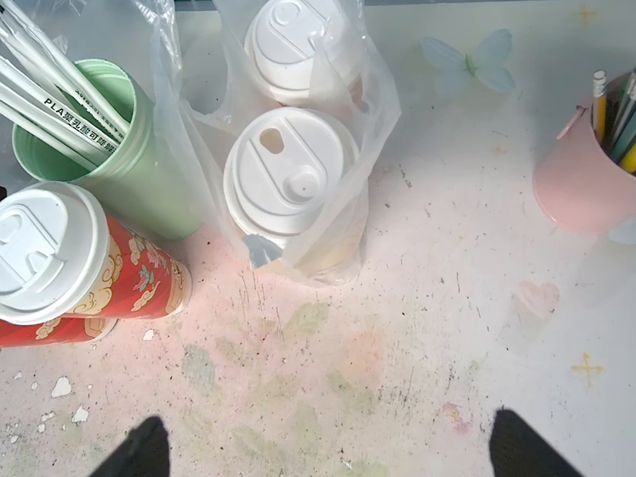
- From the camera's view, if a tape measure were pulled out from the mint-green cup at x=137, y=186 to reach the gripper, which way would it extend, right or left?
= right
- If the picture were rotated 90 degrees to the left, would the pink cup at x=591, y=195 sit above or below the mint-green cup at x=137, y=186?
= above
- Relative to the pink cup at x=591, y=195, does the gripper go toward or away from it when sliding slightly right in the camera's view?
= toward
